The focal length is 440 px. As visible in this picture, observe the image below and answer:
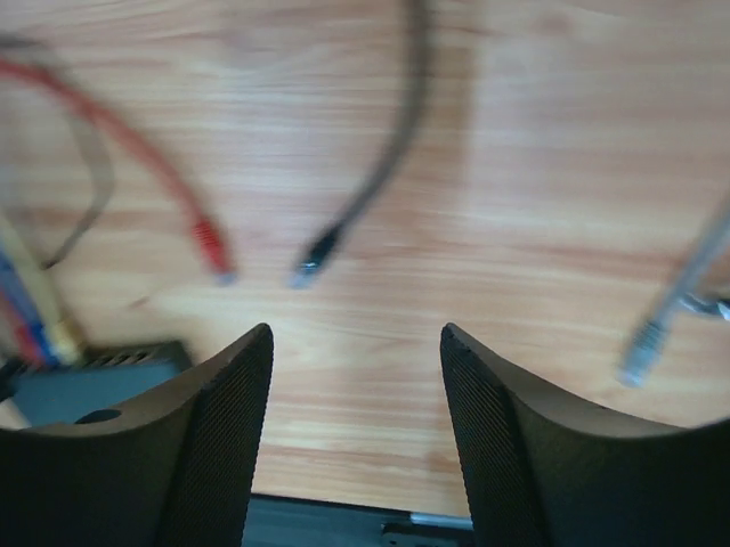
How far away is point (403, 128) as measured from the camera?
0.22 m

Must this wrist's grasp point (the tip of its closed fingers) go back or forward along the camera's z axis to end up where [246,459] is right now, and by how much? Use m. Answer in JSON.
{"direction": "back", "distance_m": 0.034}

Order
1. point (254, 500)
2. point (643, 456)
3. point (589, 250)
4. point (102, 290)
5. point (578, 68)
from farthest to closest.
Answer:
point (254, 500), point (102, 290), point (589, 250), point (578, 68), point (643, 456)

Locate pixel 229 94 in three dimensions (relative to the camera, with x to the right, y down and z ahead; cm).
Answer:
(-6.6, -9.0, 22.3)

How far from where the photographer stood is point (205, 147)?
23.9 cm

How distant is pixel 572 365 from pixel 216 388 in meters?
0.25

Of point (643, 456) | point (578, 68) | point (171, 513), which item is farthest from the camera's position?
point (578, 68)

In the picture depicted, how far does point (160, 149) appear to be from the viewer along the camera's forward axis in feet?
0.80

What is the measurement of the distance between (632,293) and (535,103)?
124 millimetres

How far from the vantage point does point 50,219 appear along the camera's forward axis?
0.28m

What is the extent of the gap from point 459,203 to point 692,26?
0.12 meters

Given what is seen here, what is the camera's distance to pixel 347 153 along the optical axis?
0.754 feet

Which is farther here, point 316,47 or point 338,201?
point 338,201

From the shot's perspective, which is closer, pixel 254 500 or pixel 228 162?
pixel 228 162

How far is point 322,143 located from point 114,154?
0.12 m

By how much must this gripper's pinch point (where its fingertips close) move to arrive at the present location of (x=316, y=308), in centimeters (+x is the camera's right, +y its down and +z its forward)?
(-2.7, 0.3, 13.5)

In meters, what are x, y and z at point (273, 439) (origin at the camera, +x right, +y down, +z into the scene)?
(-0.071, 0.137, 0.359)

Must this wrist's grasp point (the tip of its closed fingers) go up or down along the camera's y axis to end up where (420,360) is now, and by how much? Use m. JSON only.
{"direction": "down", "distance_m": 0.039}

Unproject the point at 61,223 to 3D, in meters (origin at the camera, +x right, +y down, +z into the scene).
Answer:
(-0.191, -0.030, 0.278)

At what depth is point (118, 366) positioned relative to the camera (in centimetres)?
30.6

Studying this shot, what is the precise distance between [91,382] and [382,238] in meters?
0.24

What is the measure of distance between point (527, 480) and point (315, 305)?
218mm

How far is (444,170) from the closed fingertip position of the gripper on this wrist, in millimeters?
116

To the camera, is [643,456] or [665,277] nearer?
[643,456]

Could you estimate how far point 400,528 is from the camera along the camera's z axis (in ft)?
1.30

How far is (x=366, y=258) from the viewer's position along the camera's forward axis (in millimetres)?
260

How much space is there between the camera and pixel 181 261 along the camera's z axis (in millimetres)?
280
